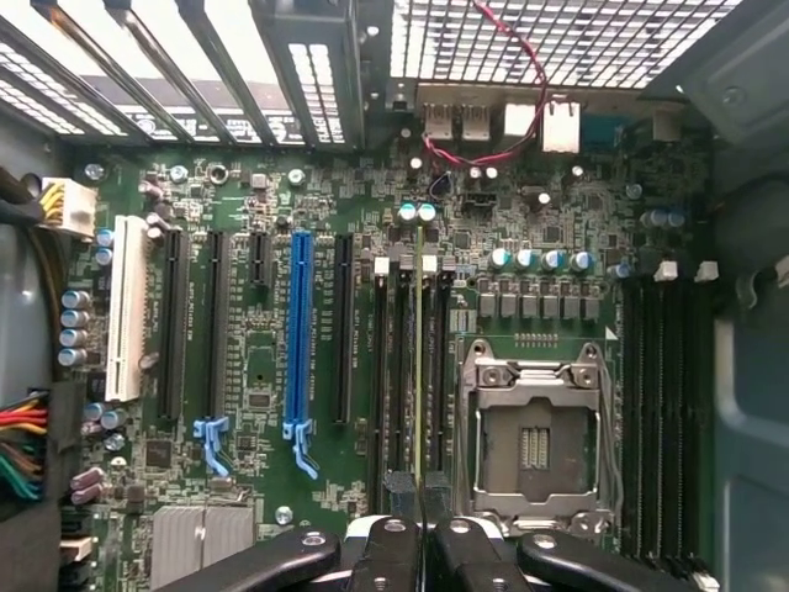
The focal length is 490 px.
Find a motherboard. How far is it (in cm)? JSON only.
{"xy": [316, 326], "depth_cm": 23.9}
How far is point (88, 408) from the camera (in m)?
0.226
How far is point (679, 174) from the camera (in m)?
0.249
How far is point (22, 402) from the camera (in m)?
0.203
